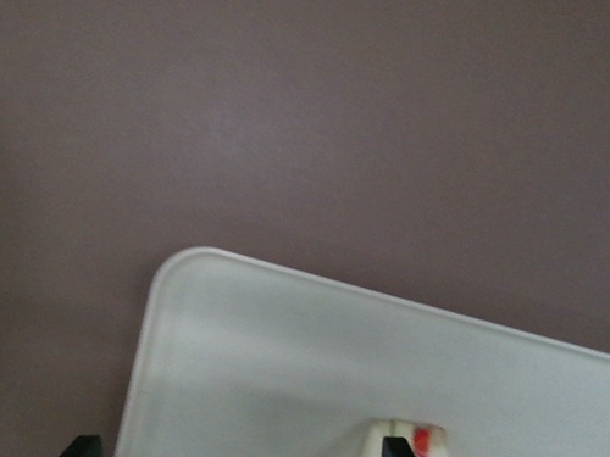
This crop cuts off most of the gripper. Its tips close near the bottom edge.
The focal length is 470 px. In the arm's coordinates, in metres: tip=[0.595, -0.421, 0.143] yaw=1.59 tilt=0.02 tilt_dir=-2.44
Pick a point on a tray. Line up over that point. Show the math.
Tray: pixel (255, 360)
Where the gripper would land: (263, 341)
Error right in the image ≈ -0.005 m
Error up in the image ≈ -0.012 m
Image right, in the arm's axes = (cos(yaw), sin(yaw)) = (cos(1.59), sin(1.59)) = (-0.019, 1.000)
Image up, in the arm's axes = (-sin(yaw), cos(yaw)) = (-1.000, -0.019)
Move = error right × image right + error up × image up = -0.005 × (-0.019, 1.000) + (-0.012) × (-1.000, -0.019) = (0.012, -0.005) m
New position = tip + move = (0.595, -0.421) + (0.012, -0.005) = (0.607, -0.426) m
Distance to move = √(0.012² + (-0.005)²) = 0.013 m
Lined up before the move (within 0.02 m)? 0.013 < 0.02, so yes
